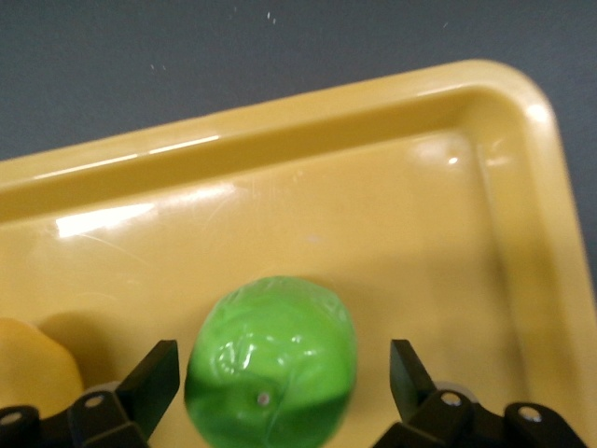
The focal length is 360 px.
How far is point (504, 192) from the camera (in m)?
0.186
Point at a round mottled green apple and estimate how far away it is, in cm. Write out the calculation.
Position in the image: (271, 358)
Opposite edges: (188, 362), (356, 362)
Apparent size = 356 - 188 = 168 px
Physical size ≈ 6.3 cm
Depth = focal length * physical size / apparent size = 360 * 6.3 / 168 = 13.5 cm
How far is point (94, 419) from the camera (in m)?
0.098
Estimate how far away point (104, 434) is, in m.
0.087
